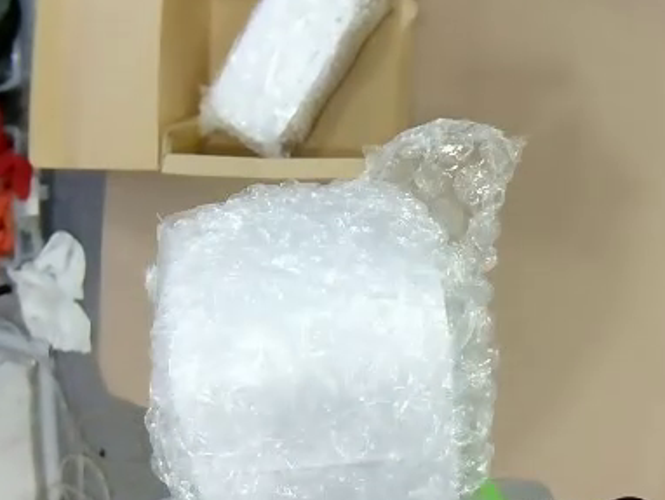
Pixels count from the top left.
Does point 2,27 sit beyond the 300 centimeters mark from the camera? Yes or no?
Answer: No.
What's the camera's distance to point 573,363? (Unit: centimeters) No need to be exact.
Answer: Around 50 centimeters.
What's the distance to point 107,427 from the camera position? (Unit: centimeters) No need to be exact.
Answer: Around 172 centimeters.
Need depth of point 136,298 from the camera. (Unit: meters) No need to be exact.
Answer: Around 0.60 meters.
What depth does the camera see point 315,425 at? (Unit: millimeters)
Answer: Around 97 millimeters.
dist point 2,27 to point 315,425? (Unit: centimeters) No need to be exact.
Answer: Around 168 centimeters.
